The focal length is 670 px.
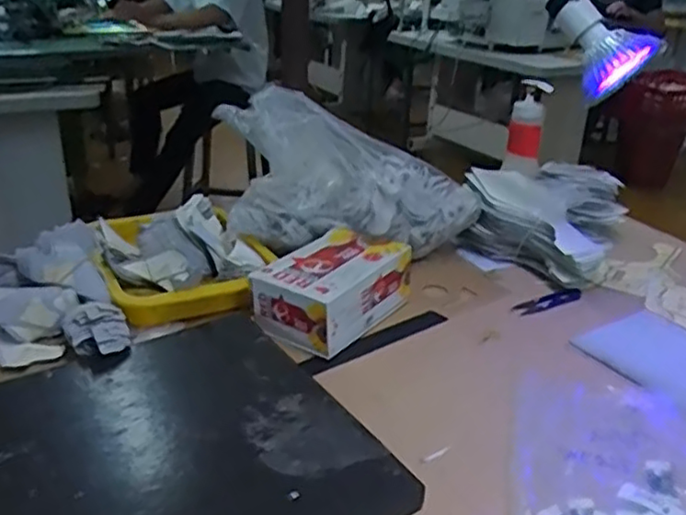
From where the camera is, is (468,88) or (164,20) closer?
(164,20)

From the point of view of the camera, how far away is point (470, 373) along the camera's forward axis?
2.186 ft

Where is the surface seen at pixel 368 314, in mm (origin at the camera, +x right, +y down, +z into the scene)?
(27, 62, 718)

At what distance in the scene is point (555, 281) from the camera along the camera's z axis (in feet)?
2.713

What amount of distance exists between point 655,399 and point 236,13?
1.690 m

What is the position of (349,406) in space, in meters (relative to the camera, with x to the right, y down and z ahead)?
(0.006, 0.137, 0.616)

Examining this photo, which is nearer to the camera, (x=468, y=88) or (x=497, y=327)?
(x=497, y=327)

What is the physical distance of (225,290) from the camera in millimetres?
727

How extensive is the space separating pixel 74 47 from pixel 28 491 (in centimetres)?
144.7

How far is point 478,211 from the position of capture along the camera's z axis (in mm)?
867

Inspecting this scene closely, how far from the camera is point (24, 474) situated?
50.1 cm

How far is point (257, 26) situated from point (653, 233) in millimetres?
1482

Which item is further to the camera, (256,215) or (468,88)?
(468,88)

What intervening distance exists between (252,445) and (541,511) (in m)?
0.227

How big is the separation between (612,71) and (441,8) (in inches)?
88.56

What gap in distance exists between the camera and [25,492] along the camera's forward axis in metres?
0.485

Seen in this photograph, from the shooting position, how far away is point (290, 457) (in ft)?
1.722

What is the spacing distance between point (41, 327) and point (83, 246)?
9.7 centimetres

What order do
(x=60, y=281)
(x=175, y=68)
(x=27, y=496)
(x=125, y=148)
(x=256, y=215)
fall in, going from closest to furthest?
1. (x=27, y=496)
2. (x=60, y=281)
3. (x=256, y=215)
4. (x=175, y=68)
5. (x=125, y=148)

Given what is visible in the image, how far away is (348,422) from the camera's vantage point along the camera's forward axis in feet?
1.845

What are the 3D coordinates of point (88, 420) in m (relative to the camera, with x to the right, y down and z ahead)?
(-0.209, 0.134, 0.551)

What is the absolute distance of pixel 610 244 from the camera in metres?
0.945

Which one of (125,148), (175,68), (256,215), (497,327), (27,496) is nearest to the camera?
(27,496)
